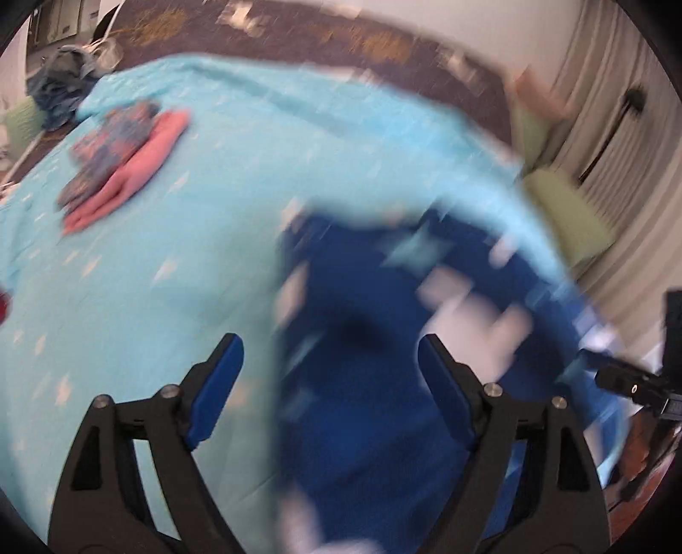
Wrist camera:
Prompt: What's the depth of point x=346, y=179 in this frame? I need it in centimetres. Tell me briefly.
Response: Along the camera's viewing axis, point x=346, y=179 is 31.9 cm out.

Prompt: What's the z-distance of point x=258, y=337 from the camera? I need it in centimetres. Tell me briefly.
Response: The camera depth at point x=258, y=337 is 16.6 cm.

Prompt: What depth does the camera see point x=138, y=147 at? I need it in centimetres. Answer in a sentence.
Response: From where the picture was taken, point x=138, y=147 is about 26.9 cm away.

